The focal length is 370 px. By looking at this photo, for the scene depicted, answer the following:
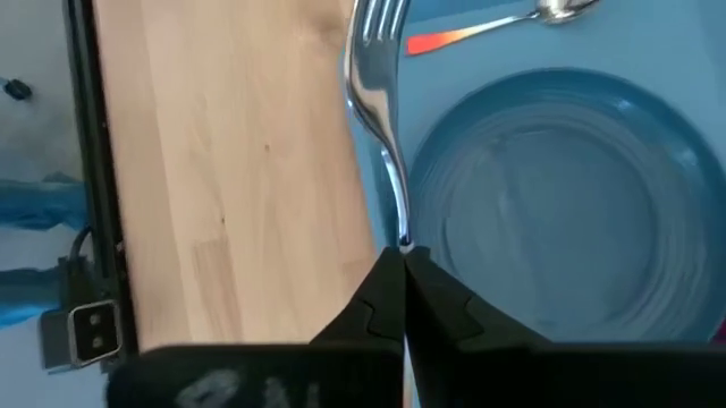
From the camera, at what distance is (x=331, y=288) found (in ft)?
1.017

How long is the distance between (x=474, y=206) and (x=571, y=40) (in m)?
0.170

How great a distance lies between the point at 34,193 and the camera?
43.30 inches

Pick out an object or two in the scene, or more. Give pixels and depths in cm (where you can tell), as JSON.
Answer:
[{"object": "fork", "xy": [376, 68], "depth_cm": 9.6}, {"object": "tray", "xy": [448, 79], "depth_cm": 32.2}, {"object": "spoon", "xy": [558, 9]}, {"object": "tines", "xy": [370, 26], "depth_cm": 9.2}]

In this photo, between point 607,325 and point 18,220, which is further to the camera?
point 18,220

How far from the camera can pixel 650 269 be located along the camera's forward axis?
283 millimetres

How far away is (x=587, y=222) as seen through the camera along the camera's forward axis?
294mm

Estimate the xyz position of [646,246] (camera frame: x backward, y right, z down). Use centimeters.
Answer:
(-28.7, 22.3, 3.3)

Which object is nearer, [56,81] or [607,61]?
[607,61]

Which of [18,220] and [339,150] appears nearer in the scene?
[339,150]

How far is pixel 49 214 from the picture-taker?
3.641 feet

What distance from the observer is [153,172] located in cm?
33.4

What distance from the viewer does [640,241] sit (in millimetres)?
288

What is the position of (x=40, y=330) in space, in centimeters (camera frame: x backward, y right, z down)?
(-26.7, -23.4, 9.2)

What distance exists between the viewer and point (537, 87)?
0.297m

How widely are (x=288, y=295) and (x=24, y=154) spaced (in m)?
1.439

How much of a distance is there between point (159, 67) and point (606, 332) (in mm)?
446

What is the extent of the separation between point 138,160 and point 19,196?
111.2cm
